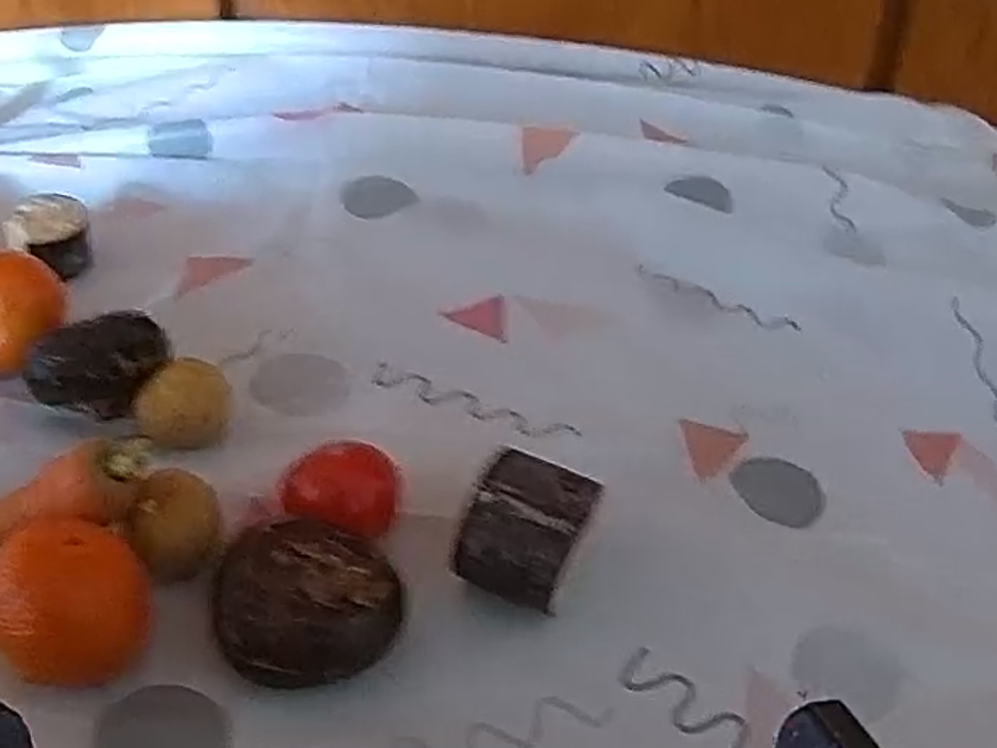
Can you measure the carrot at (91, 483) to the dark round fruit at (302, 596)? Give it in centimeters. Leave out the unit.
5.8
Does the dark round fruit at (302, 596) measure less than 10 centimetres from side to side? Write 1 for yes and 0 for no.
1
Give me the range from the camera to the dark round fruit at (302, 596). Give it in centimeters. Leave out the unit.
19.7
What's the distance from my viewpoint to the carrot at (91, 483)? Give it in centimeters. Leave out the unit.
20.7
